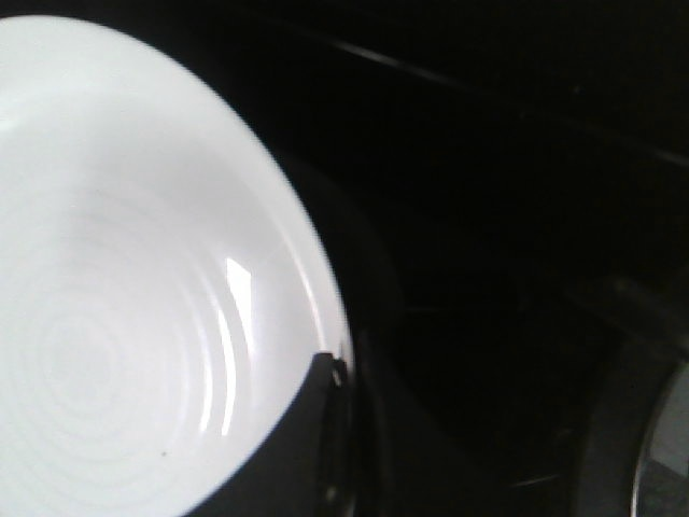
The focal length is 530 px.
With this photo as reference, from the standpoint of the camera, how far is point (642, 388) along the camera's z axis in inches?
5.18

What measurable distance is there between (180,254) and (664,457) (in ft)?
0.438

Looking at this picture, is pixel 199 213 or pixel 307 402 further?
pixel 199 213

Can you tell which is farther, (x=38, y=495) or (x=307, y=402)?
(x=38, y=495)

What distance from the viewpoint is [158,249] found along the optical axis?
0.146m

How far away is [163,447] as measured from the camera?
145 mm

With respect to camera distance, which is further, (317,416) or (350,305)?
(350,305)

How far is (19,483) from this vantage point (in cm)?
15.7

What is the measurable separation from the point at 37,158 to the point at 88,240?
2.7cm

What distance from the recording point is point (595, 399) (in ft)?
0.442

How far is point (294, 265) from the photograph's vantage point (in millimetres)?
126

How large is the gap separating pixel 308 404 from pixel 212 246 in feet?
0.210

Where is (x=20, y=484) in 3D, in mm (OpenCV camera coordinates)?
(-94, 70, 157)

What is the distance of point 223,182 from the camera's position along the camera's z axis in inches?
5.18

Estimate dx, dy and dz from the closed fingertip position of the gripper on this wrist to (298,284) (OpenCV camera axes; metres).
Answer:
(-0.013, -0.023, 0.010)

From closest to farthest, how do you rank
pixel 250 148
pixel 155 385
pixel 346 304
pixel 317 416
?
pixel 317 416 → pixel 250 148 → pixel 155 385 → pixel 346 304

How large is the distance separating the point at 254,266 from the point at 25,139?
76mm

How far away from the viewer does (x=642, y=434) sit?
132 mm

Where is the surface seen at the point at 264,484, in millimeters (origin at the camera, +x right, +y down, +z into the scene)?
(-10, 30, 68)

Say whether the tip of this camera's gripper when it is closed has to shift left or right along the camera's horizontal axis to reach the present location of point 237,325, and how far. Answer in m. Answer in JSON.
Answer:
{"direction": "left", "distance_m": 0.030}

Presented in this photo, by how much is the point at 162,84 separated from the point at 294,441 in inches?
3.61

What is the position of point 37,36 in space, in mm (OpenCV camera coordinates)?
(-74, -51, 130)

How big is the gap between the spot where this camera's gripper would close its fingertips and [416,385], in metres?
0.054

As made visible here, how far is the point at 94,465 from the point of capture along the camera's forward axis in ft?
0.498

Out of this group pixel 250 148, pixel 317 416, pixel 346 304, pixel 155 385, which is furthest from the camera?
pixel 346 304

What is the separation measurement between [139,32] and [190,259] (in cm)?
10.1

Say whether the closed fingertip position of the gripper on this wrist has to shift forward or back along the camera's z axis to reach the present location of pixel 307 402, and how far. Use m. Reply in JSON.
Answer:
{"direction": "back", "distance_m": 0.027}
